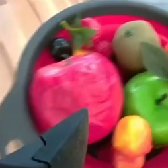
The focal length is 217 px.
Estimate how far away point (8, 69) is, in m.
0.416
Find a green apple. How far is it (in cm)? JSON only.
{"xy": [156, 101], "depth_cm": 20.0}
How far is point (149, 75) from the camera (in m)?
0.208
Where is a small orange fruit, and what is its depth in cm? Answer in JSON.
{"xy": [131, 139], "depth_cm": 16.9}
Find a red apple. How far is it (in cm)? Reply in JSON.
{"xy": [76, 95], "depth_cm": 15.4}
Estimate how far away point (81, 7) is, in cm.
22.6
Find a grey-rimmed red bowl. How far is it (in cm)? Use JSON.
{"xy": [25, 92], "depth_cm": 17.8}
